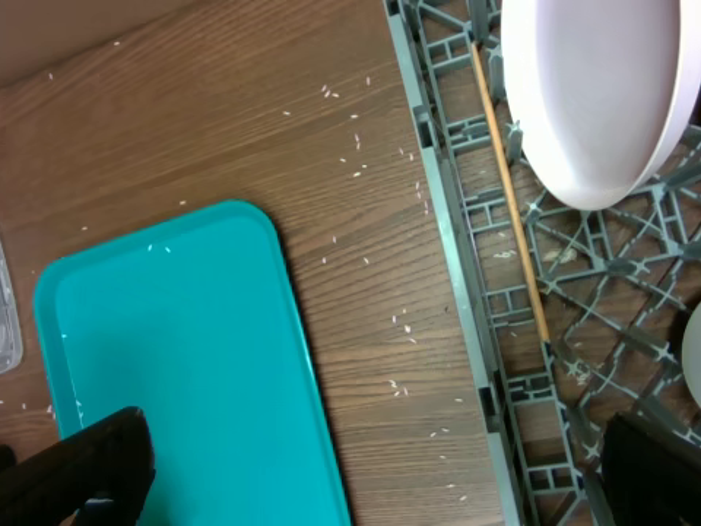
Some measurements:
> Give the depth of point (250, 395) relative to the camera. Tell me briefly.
Around 18.3 in.
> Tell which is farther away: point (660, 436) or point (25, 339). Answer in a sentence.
Point (25, 339) sits farther back.
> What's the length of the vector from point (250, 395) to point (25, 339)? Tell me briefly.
11.5 in or so.
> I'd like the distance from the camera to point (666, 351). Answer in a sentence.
The camera is 13.4 in from point (666, 351).
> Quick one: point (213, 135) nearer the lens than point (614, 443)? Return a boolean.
False
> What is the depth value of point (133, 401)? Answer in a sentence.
It's about 19.9 in away.
